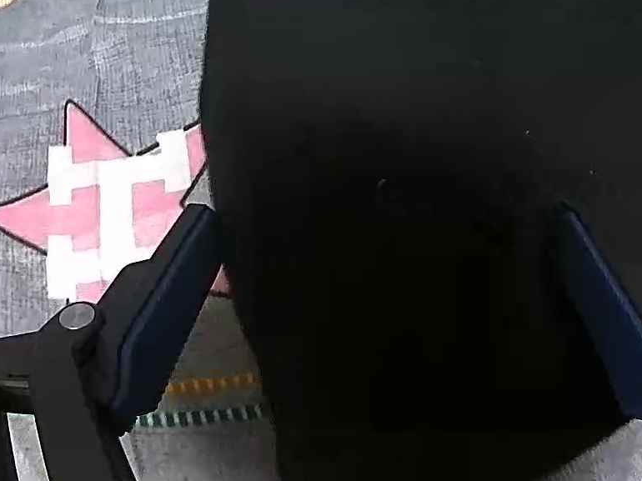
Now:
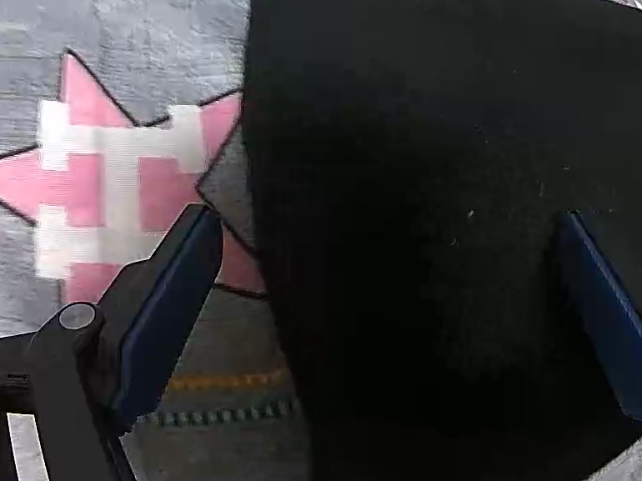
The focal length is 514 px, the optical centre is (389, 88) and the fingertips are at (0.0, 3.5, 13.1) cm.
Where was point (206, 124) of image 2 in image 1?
[190, 145]
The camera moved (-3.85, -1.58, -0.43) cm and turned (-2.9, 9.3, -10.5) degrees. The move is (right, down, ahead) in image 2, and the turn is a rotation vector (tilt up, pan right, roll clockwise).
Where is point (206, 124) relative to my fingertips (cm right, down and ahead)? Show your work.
In image 1: (190, 145)
Lens distortion: small
Without the rotation = (190, 145) rotated by (2.9, -9.3, 10.5) degrees = (82, 74)
Disparity in x = 82 − 206 = -124 px
Pixels from centre = 82 − 389 = -307 px
Depth = (focal length × move right − pixels from centre × move ahead) ÷ disparity = (514 × (-3.85) − (-307) × (-0.43)) ÷ (-124) = (-1978.9 − 132.01) ÷ (-124) = -2110.91 ÷ (-124) = 17.0 cm
Right of the camera ≈ -6.4 cm
Down from the camera ≈ 1.3 cm
Offset = (right, down, depth) − fingertips = (-6.4, 1.3, 17.0) − (0.0, 3.5, 13.1) = (-6.4, -2.2, 3.9) cm
Would closing now pinch that exact spot? no
